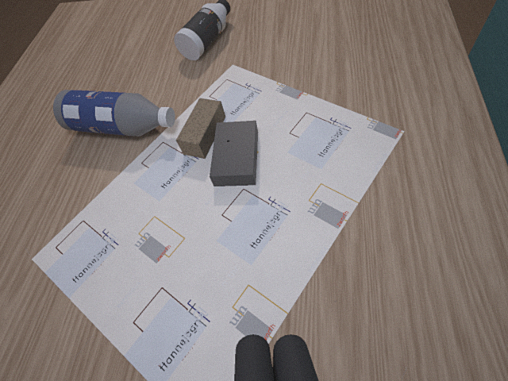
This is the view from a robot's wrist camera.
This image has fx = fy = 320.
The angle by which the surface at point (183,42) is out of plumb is 0°.
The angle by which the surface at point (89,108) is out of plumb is 57°.
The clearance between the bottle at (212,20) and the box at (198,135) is 5.3 inches.
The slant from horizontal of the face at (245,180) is 90°.
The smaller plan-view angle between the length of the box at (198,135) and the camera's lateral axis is 71°.
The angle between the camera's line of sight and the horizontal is 58°.
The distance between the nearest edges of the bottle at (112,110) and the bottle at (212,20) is 5.7 inches.
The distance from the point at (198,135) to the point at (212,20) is 10.7 inches.
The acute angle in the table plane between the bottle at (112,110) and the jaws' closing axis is 12°.
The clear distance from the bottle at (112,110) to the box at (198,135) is 1.1 inches.
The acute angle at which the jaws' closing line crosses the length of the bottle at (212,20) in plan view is 61°.
